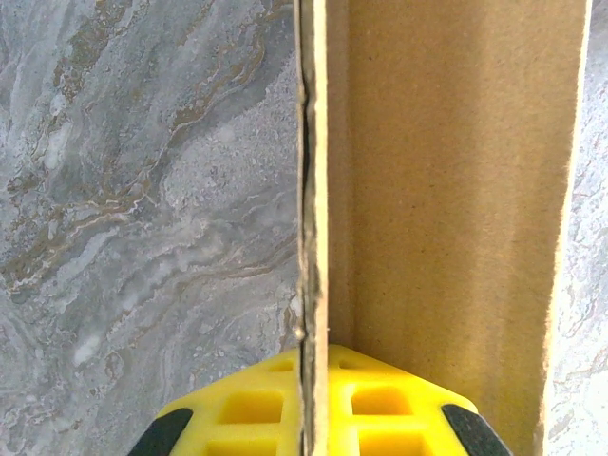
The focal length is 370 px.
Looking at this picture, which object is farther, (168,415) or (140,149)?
(140,149)

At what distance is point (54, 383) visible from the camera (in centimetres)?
29.6

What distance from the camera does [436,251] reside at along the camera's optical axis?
72mm

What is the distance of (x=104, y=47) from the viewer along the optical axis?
0.264 m

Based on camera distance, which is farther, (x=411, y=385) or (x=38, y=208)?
(x=38, y=208)

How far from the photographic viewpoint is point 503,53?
6.2 cm

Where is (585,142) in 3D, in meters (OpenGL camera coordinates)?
(0.159, 0.049, -0.211)

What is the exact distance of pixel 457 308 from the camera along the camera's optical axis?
7.1 centimetres

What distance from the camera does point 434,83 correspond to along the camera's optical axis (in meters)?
0.068

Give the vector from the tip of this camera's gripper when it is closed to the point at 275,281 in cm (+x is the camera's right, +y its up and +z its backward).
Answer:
(-2.4, -0.1, -16.1)

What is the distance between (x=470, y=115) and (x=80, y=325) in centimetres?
31.7

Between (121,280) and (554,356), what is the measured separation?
11.68 inches

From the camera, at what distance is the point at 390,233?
7.7 centimetres

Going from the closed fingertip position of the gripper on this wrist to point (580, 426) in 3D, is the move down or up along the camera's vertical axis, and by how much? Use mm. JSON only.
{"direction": "down", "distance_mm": 85}

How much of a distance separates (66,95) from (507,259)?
0.316 metres

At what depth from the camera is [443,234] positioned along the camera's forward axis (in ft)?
0.232

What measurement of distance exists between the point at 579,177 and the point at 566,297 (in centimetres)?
7.1

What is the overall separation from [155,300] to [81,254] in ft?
0.229

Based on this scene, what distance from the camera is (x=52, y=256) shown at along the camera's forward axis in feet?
0.941

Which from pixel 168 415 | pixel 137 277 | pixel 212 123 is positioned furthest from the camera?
pixel 137 277

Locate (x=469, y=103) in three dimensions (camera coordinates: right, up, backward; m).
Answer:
(0.029, 0.022, -0.066)

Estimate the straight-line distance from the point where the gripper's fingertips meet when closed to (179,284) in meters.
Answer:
0.199

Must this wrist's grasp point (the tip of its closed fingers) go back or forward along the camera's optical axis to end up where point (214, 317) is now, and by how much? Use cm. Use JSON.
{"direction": "forward", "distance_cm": 17.2}

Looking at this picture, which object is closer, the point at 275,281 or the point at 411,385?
the point at 411,385

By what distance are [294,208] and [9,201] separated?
0.230 m

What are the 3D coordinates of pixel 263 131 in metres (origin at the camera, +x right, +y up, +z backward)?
(-0.030, 0.064, -0.247)

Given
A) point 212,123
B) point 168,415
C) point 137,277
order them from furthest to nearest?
point 137,277 → point 212,123 → point 168,415
